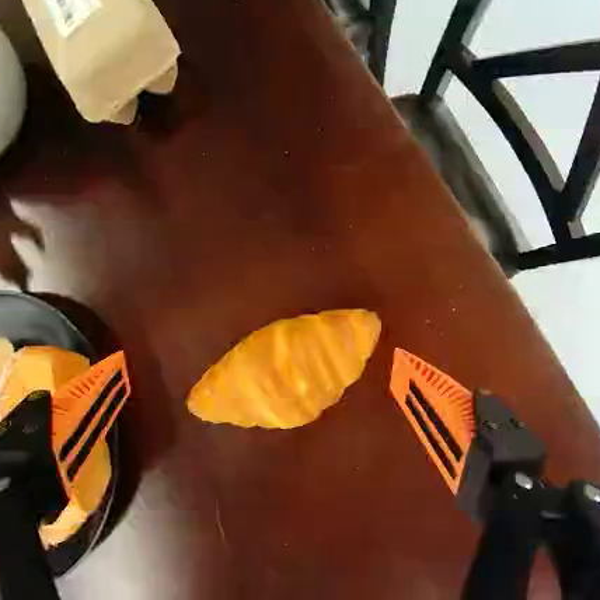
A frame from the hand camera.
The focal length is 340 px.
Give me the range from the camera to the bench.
0.270 meters
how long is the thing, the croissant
0.124 meters
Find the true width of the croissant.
0.065 meters
